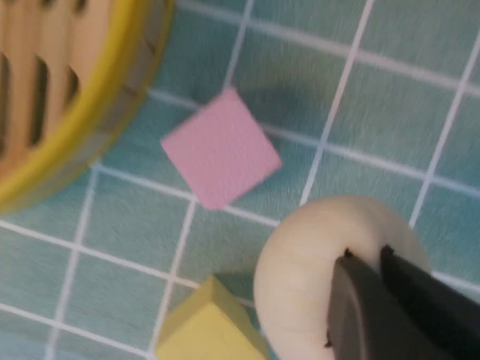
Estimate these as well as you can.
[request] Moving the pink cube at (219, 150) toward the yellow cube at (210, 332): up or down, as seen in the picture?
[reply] Down
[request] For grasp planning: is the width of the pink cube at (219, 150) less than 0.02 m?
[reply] No
